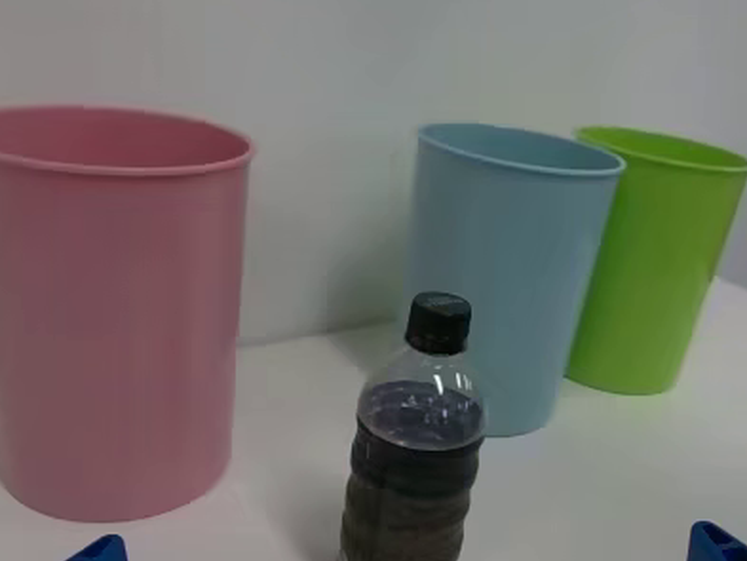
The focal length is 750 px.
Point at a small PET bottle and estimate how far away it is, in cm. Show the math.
Location: (409, 493)
Edges: (353, 449), (477, 467)
Apparent span = √((477 − 353)² + (467 − 449)²) = 125 px
Real span ≈ 6.5 cm
Distance = focal length × real span ÷ apparent span = 750 × 6.5 ÷ 125 = 39.0 cm
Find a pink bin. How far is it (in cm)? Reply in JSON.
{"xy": [101, 303], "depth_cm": 39.4}
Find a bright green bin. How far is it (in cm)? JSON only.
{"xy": [656, 255], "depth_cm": 64.9}
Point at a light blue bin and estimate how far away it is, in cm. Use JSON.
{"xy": [510, 270], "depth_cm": 54.6}
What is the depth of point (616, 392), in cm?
71.3
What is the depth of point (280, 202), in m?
0.652
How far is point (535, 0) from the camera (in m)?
0.693
